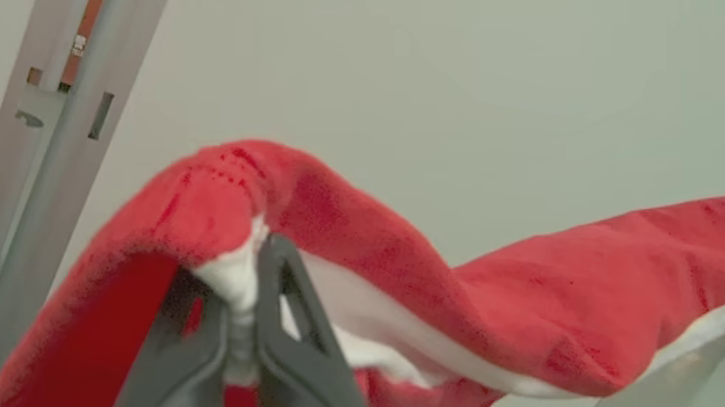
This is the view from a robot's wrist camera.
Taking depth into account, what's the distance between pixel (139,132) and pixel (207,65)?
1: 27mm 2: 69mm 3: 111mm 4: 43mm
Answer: 2: 69mm
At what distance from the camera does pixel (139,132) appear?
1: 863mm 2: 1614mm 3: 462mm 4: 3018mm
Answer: 3: 462mm
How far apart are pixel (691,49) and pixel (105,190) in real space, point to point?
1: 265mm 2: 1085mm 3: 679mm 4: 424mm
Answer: 3: 679mm
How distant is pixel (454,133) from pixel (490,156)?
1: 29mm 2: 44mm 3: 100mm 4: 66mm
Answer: 4: 66mm
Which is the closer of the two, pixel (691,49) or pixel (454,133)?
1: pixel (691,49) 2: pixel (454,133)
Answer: 2: pixel (454,133)
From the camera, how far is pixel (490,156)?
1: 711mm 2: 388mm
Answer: 1: 711mm
